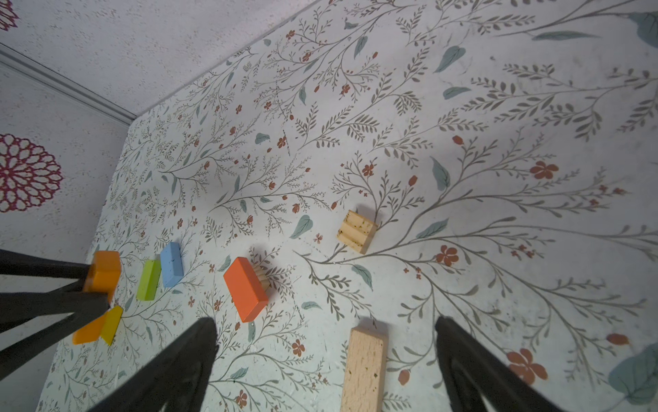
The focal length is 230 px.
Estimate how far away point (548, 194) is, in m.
0.165
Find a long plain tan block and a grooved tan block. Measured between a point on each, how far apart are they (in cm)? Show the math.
Long plain tan block: pixel (365, 367), depth ≈ 18.1 cm
Grooved tan block: pixel (356, 232), depth ≈ 21.6 cm
Offset across the image ≈ 9.6 cm
Depth offset = 21.6 - 18.1 = 3.5 cm
Straight-line distance = √(offset across the image² + depth offset²) = √(9.6² + 3.5²) = 10.2 cm
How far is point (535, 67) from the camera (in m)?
0.191
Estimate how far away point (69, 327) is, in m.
0.154
